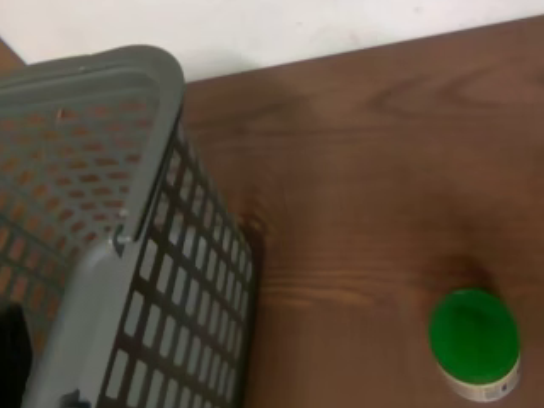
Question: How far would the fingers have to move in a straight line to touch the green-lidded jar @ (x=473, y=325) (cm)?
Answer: Close to 36.7 cm.

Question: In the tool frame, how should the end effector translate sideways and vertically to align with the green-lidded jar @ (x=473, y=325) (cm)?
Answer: The gripper should go 14.2 cm to the right and 23.8 cm down.

